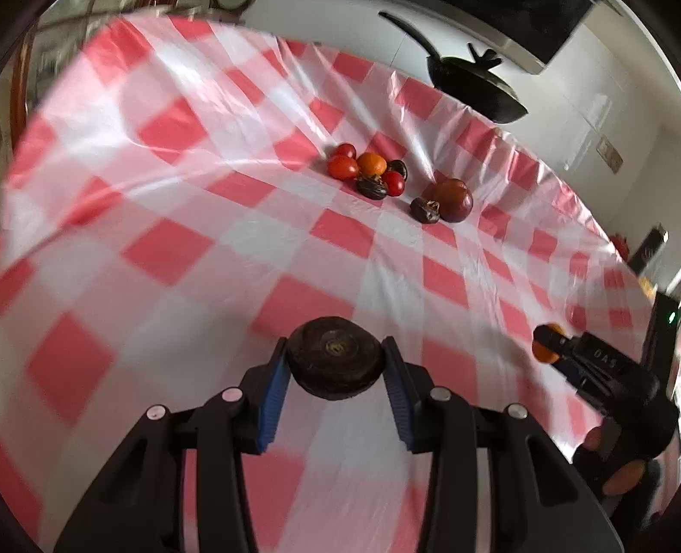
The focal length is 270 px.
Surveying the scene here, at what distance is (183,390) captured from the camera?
10.6 cm

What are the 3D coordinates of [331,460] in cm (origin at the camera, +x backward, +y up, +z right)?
(-10.9, -9.2, -0.5)

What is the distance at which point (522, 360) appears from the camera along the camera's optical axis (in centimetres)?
21.7

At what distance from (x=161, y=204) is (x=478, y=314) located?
0.318 metres

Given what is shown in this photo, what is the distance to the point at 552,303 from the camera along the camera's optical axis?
0.353m

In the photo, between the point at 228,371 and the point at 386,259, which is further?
the point at 386,259

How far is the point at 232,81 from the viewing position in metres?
0.204

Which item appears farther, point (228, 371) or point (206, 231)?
point (206, 231)

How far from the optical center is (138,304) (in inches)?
4.89

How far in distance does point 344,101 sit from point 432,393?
0.409 m

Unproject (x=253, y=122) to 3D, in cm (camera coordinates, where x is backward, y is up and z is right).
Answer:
(-23.7, 16.6, -9.3)

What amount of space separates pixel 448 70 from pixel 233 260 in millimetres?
619

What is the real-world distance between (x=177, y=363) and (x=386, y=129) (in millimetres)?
395

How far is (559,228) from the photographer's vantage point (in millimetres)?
358

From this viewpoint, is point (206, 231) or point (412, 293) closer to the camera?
point (206, 231)

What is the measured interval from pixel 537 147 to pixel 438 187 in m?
0.848

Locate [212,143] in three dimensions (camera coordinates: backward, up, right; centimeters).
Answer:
(-22.4, 13.7, -13.1)

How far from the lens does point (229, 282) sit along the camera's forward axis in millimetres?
163

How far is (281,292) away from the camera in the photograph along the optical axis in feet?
0.567

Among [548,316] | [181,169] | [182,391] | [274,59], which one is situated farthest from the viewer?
[548,316]

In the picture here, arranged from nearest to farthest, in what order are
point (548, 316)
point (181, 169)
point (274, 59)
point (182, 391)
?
1. point (182, 391)
2. point (181, 169)
3. point (274, 59)
4. point (548, 316)

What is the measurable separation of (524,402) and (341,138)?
41.5cm

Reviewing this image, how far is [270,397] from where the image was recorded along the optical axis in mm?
80
